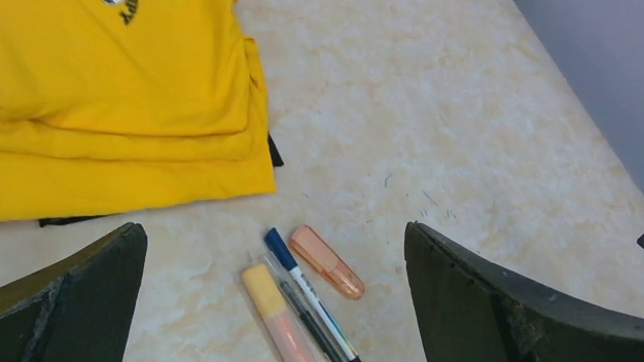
lateral correction for the yellow cloth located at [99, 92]	Left by 5.9 inches.
required lateral move for the light orange pen cap	Right.
fingertips to the yellow cloth along approach axis	8.6 inches.
